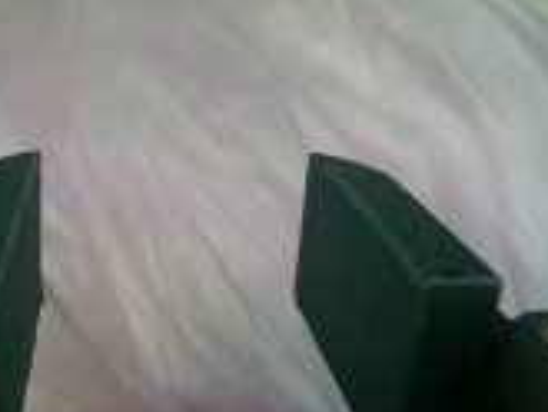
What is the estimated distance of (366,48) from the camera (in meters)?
0.440

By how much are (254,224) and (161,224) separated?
0.045 m

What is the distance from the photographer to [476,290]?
3.09 inches

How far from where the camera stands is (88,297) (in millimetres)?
324

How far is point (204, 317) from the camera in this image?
1.093 ft

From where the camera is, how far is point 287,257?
35.6 cm

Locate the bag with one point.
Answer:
(197, 8)

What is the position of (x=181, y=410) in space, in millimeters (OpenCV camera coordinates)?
(-40, 87, 314)

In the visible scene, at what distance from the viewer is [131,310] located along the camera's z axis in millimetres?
327

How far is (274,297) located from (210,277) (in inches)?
1.18

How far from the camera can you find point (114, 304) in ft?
1.072

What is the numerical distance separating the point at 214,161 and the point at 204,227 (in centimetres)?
3.9

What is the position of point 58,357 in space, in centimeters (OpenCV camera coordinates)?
(-9.4, 6.7, 31.1)

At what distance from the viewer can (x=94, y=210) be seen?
342mm
